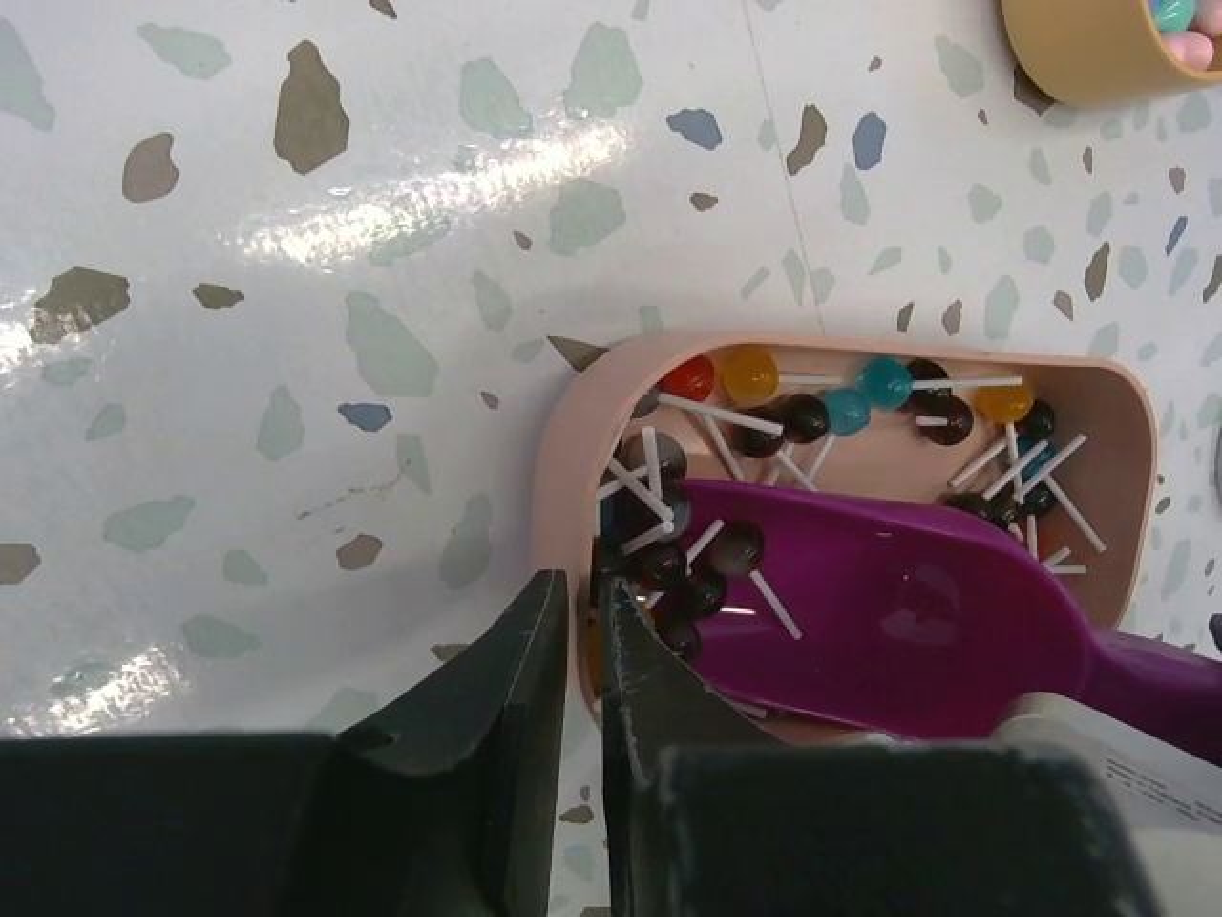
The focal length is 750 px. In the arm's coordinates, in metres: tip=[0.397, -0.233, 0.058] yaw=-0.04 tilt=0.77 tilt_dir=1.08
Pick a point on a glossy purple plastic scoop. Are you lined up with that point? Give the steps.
Glossy purple plastic scoop: at (930, 621)
Going straight down, the gripper lands at: (582, 587)
Offset right in the picture ≈ 0.099 m
Offset up in the picture ≈ -0.023 m
Picture right, in the arm's axes = (cos(yaw), sin(yaw)) = (cos(-0.04), sin(-0.04)) = (0.999, -0.040)
Picture up, in the arm's axes = (-sin(yaw), cos(yaw)) = (0.040, 0.999)
Move = offset right × picture right + offset up × picture up = 0.099 × (0.999, -0.040) + (-0.023) × (0.040, 0.999) = (0.098, -0.027) m
Goal = tip + move = (0.397, -0.233) + (0.098, -0.027) = (0.495, -0.260) m
Length of the move = √(0.098² + (-0.027)²) = 0.102 m
Lined up (within 0.02 m)? 0.102 ≥ 0.02, so no
